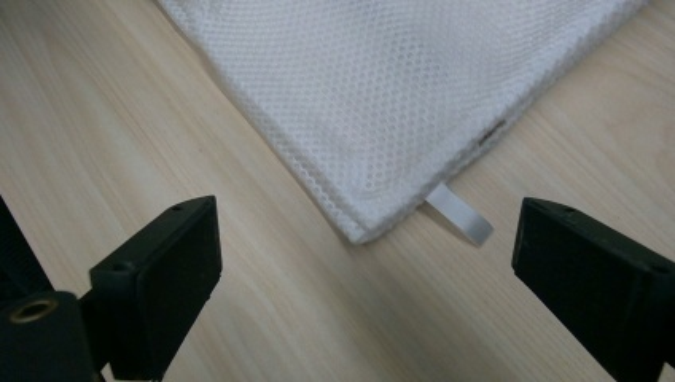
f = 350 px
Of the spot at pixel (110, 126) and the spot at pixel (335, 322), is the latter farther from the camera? no
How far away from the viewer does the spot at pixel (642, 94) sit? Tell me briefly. About 15.2 cm from the camera.
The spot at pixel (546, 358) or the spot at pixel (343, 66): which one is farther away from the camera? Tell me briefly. That's the spot at pixel (343, 66).
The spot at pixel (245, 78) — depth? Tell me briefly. The camera is 17.8 cm from the spot at pixel (245, 78).
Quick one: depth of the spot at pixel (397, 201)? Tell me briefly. Roughly 15.4 cm.
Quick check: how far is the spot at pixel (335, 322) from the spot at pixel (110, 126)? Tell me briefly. It comes to 15.5 cm.
